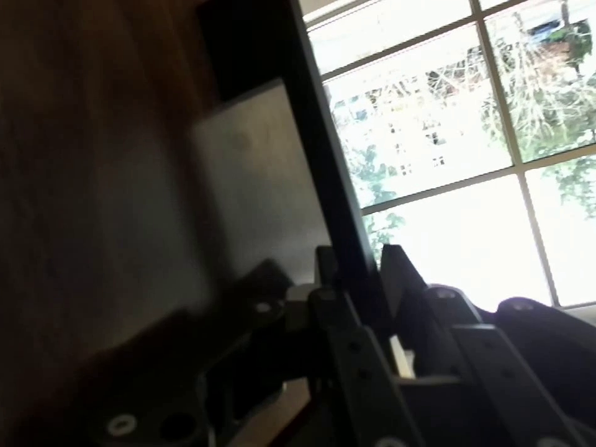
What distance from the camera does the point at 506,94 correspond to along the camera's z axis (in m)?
2.69

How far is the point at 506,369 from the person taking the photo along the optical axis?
0.09 m

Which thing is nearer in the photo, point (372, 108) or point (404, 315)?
point (404, 315)

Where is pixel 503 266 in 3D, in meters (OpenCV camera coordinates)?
(1.227, 0.260, 2.800)

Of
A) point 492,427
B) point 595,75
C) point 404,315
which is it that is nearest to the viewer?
point 492,427

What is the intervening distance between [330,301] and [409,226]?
286.2cm

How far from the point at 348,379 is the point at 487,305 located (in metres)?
3.02

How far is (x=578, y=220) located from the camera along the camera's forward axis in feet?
8.81

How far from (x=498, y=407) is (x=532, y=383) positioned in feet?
0.04

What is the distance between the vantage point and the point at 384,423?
2.92 inches

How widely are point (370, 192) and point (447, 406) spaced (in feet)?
9.42

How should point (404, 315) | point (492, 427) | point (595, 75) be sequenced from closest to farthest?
point (492, 427) < point (404, 315) < point (595, 75)

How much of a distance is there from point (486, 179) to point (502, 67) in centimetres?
64.2

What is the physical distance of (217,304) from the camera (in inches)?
5.42

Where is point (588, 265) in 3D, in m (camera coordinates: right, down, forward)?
(1.662, 0.241, 2.700)

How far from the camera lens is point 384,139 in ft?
9.42

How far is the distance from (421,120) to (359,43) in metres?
0.63

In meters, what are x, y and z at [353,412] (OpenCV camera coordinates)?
(0.009, 0.031, 0.076)

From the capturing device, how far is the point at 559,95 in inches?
103.70

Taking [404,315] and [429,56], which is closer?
[404,315]

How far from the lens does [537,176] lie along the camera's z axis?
8.882ft

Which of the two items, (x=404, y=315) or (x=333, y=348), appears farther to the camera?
(x=404, y=315)

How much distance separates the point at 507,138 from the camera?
8.884 feet
